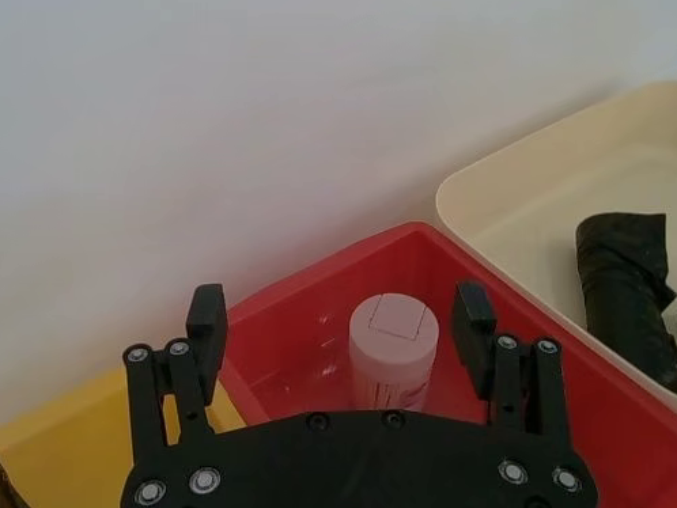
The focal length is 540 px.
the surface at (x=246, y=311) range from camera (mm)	330
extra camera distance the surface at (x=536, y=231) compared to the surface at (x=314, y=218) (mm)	84
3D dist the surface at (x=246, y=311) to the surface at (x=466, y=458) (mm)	241
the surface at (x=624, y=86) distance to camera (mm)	559
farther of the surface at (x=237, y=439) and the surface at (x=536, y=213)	surface at (x=536, y=213)
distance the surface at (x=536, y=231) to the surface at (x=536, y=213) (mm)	24
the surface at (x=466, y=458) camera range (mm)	103
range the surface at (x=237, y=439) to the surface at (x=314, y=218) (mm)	296
